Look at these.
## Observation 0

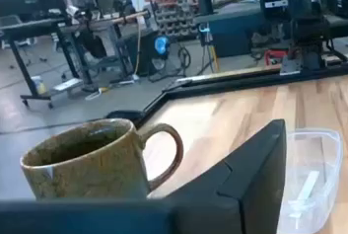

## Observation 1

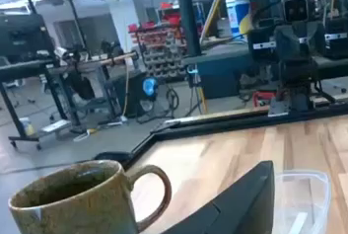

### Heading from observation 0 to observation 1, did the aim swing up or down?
up

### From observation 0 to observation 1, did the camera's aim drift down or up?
up

